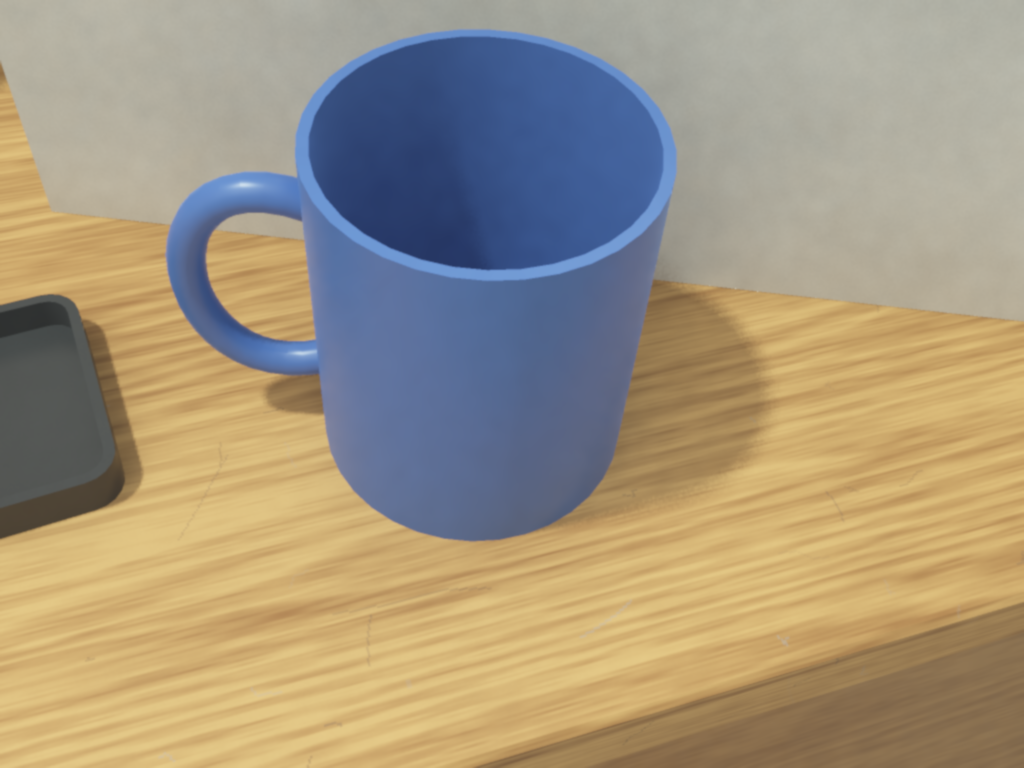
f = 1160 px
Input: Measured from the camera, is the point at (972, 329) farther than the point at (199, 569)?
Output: Yes
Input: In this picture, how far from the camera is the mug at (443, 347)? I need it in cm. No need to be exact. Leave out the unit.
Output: 26
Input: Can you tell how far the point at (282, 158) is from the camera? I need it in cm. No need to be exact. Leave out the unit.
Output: 36
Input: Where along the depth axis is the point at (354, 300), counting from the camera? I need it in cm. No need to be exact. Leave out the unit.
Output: 26
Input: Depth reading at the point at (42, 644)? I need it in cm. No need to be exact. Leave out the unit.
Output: 30
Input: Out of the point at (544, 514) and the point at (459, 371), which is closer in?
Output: point at (459, 371)
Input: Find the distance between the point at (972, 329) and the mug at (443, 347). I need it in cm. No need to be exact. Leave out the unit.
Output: 21
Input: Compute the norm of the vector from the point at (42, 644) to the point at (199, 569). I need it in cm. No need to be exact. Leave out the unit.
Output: 4
